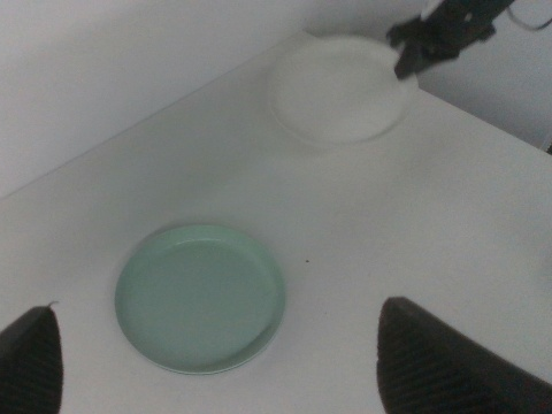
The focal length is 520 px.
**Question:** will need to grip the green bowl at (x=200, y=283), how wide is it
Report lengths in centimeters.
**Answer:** Close to 18.5 cm.

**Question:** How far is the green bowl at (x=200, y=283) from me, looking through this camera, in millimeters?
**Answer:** I'd say 590 mm.

